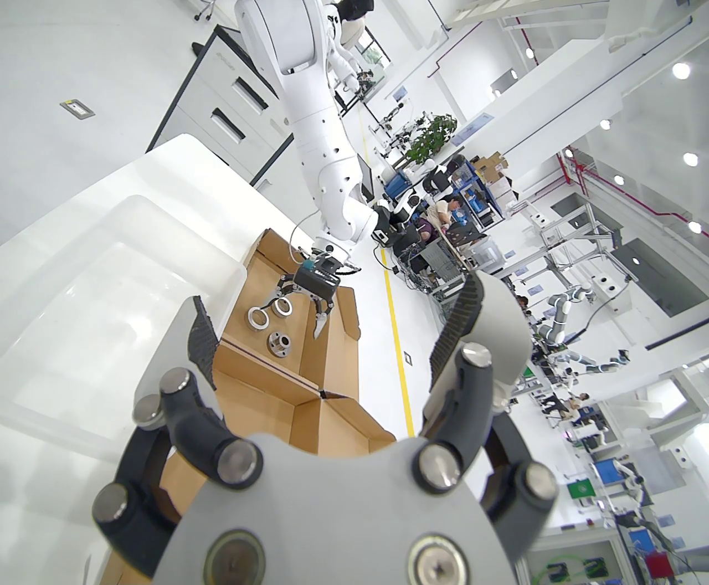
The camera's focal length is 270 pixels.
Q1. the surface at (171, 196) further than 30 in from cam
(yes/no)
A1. No.

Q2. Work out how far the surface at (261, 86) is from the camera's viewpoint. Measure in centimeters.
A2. 85.4 cm.

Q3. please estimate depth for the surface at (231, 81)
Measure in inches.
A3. 33.5 in.

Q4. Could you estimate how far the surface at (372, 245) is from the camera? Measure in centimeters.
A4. 360.5 cm.

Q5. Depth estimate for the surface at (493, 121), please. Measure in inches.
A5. 161.9 in.

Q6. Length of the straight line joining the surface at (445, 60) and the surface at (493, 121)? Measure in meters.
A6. 3.002 m.

